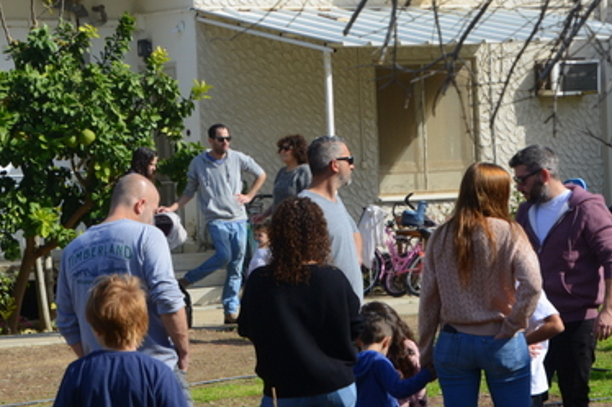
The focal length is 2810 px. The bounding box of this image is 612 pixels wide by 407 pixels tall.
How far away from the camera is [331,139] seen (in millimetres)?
14084

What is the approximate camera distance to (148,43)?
38.4 meters

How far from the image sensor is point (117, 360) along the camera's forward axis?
943 cm

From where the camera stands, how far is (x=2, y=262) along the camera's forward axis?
36.1 meters

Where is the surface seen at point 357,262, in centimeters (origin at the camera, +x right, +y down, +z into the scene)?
(25, 29, 1373)

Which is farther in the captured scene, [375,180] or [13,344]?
[375,180]

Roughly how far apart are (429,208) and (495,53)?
8.14ft

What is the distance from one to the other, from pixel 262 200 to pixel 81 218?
222 inches

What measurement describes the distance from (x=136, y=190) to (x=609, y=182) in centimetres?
3127

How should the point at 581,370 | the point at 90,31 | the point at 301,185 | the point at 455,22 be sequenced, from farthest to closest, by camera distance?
the point at 455,22
the point at 90,31
the point at 301,185
the point at 581,370

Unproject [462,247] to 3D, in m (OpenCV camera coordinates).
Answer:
(0.70, 0.20, 12.64)

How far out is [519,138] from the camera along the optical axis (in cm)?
4104

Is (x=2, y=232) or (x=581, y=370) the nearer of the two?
(x=581, y=370)

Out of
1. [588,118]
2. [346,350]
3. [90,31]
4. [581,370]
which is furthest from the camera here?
[588,118]

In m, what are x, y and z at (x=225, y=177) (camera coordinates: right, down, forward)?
(-0.82, -0.27, 28.57)

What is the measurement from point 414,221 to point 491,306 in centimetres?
2154

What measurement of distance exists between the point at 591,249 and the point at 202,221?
2331 cm

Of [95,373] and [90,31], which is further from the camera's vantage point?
[90,31]

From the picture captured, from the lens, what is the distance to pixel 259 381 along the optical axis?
75.8ft

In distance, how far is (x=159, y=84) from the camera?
1184 inches

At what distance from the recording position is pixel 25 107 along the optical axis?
2873cm

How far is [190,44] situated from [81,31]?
7.90m

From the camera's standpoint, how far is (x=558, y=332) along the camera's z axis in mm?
13043
